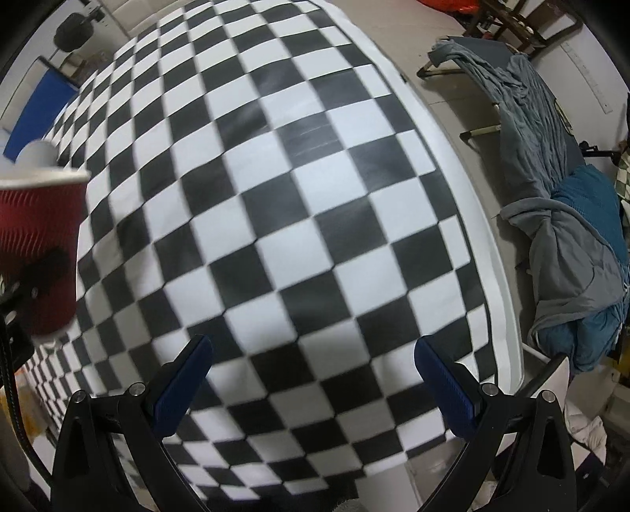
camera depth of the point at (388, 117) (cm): 15.3
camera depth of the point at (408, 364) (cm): 15.9
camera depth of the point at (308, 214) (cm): 15.7
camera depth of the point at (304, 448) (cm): 16.3
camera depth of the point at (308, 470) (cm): 16.4
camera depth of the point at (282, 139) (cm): 15.5
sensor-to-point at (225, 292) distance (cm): 16.0
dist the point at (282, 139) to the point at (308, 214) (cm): 5.9
